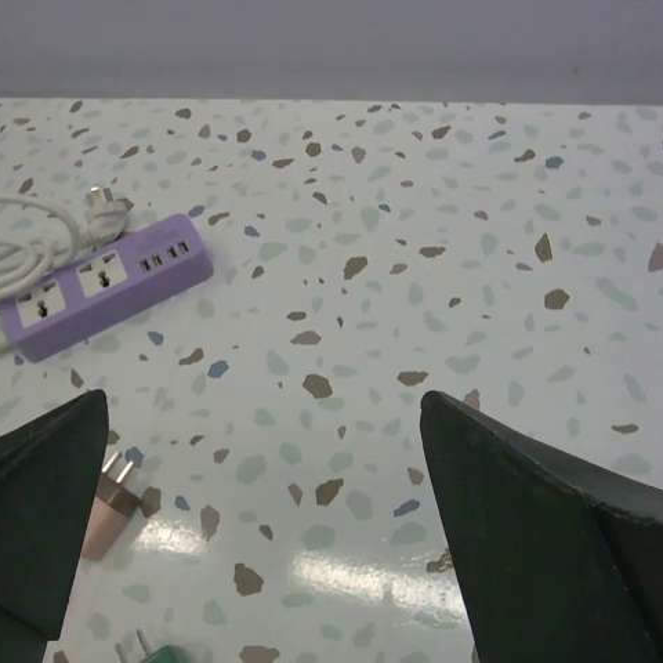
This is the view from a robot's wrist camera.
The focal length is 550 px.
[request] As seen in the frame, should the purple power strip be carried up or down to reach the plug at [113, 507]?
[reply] down
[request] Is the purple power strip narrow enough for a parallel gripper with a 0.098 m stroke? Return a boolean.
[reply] True
